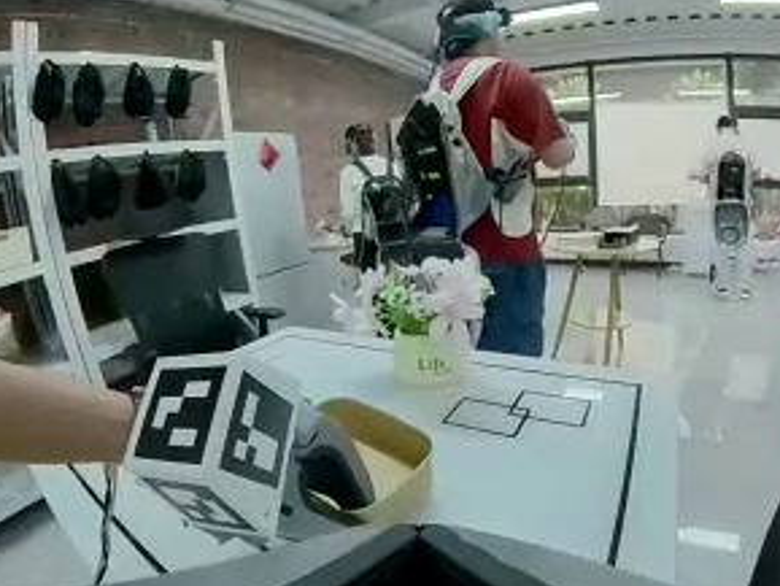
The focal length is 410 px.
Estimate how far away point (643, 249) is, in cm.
201.1
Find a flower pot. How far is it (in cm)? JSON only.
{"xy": [425, 363], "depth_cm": 59.0}
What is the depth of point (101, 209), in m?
1.469
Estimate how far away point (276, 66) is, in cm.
301.8
